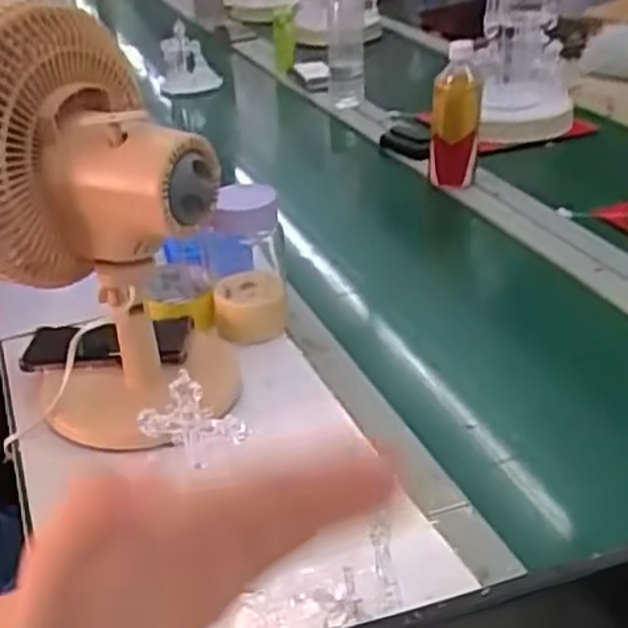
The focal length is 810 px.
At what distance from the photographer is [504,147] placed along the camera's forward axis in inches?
54.49

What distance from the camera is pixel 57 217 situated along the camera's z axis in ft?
2.214

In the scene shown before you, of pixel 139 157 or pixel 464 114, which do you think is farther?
pixel 464 114

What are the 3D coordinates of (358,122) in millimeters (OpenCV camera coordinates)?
(81, -357, 1644)

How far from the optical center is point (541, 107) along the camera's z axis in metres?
1.434

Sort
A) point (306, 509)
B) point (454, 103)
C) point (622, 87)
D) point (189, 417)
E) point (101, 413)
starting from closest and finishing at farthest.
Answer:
point (306, 509)
point (189, 417)
point (101, 413)
point (454, 103)
point (622, 87)

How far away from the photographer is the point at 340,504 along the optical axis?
336 mm

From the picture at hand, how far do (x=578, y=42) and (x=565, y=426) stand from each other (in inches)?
34.11

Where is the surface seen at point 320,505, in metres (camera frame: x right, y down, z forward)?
(0.003, 0.081, 0.333)

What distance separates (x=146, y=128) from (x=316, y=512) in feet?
1.272

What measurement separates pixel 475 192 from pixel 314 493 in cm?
92.8

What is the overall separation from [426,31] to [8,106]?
1710 mm

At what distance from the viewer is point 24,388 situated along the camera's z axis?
0.770m

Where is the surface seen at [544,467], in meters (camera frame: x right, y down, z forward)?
(0.412, 0.280, 1.461)

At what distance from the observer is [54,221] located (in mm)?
677

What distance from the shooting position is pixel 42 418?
734mm

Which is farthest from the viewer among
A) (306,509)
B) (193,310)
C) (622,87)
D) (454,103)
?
(622,87)

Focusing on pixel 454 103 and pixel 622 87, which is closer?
pixel 454 103

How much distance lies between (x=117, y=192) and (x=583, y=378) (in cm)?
100.8

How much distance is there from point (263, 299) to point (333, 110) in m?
0.914

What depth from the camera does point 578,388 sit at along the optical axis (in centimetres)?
142.3

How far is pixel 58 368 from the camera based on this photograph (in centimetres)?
79.3
